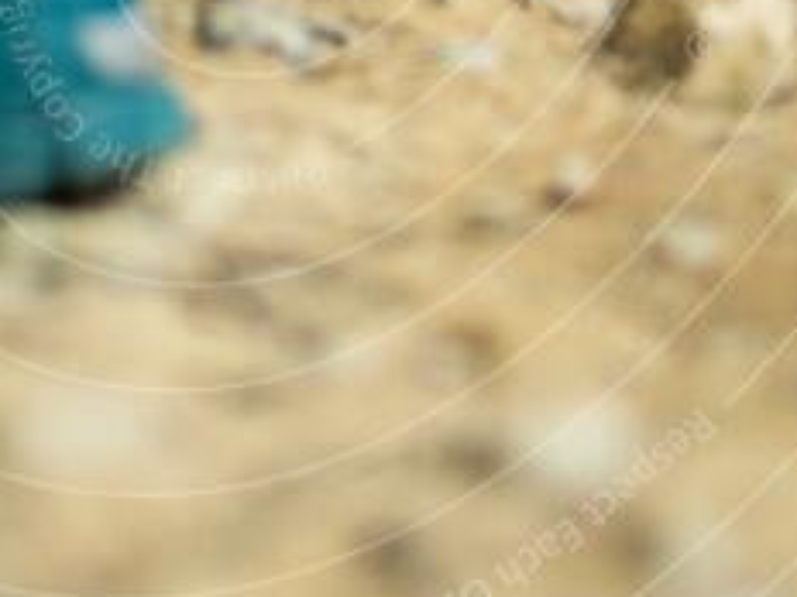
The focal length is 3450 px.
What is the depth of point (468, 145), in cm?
87.2
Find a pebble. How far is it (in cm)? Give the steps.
Position in the image: (709, 29)
Edges: (620, 12), (795, 49)
Size in pixels = sqrt((795 - 620)^2 + (49 - 12)^2) = 179 px
Real size ≈ 4.8 cm
Distance = focal length * real size / size in pixels = 3450 * 4.8 / 179 = 92.5 cm
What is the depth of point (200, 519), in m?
0.753
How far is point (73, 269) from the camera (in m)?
0.807
